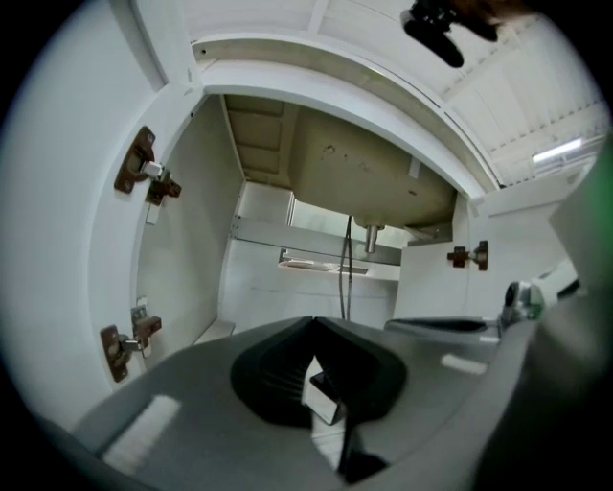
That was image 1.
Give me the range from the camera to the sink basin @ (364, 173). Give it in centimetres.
25.9 cm

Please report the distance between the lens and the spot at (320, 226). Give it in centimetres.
77.6 cm

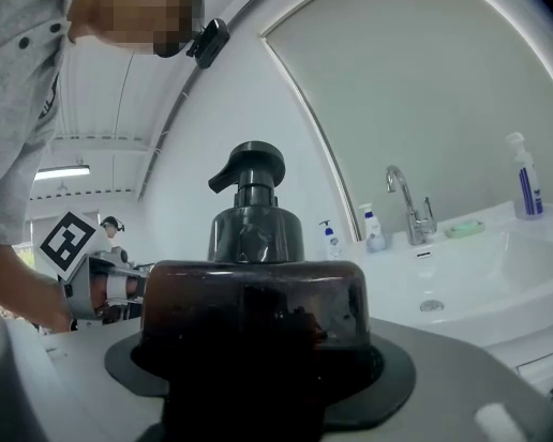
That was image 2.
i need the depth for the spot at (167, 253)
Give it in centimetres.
202.8 cm

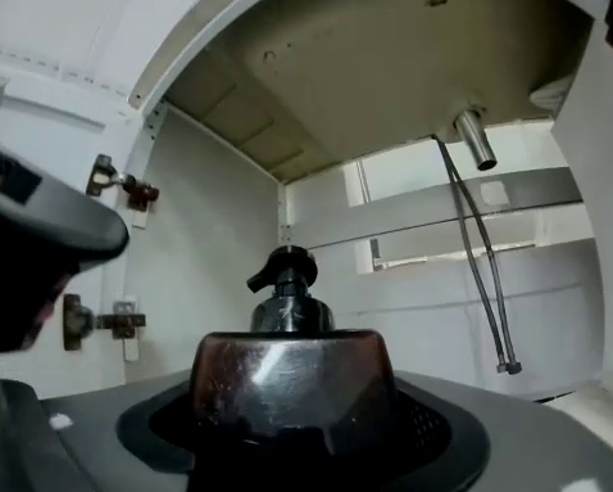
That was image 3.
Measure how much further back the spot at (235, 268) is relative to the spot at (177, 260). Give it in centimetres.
10.7 cm

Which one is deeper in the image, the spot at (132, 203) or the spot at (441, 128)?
the spot at (441, 128)

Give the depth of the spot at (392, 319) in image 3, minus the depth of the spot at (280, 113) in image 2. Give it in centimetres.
-39.8 cm

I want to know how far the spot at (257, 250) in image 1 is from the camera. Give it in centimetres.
53.6 cm

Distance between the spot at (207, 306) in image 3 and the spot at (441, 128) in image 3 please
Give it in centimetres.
50.8 cm

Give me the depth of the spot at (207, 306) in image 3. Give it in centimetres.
30.6 cm

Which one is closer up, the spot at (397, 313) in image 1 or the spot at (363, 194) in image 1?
the spot at (363, 194) in image 1

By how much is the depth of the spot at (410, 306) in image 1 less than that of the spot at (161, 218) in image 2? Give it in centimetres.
169.7 cm

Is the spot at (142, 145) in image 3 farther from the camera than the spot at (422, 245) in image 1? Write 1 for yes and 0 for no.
0

